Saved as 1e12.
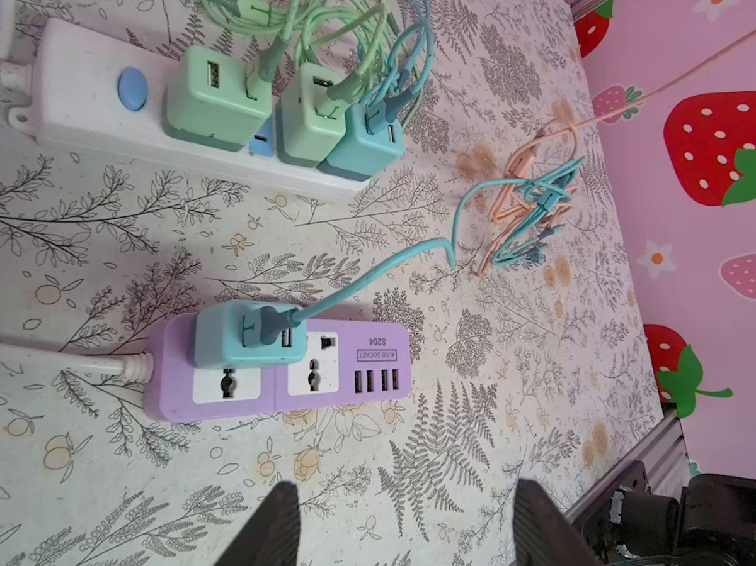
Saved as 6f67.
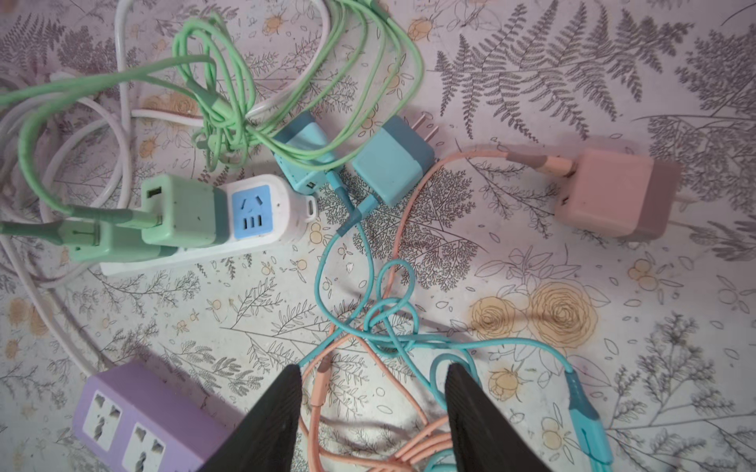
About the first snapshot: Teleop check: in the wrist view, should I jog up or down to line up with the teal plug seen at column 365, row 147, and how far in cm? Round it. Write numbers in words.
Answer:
three centimetres up
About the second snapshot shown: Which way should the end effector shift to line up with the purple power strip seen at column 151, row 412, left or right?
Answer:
left
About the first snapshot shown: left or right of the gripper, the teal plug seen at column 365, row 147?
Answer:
left
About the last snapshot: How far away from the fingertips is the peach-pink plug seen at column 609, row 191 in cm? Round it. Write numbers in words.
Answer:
sixteen centimetres
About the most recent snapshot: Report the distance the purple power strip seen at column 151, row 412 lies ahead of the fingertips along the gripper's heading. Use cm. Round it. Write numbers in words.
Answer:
six centimetres
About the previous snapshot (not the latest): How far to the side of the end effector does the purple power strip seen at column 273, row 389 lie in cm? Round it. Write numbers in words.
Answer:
seven centimetres to the left
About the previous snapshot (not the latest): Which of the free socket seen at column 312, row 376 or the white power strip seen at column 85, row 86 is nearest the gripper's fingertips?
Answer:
the free socket
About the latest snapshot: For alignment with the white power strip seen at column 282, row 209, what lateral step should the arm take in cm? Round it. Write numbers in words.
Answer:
seven centimetres to the left
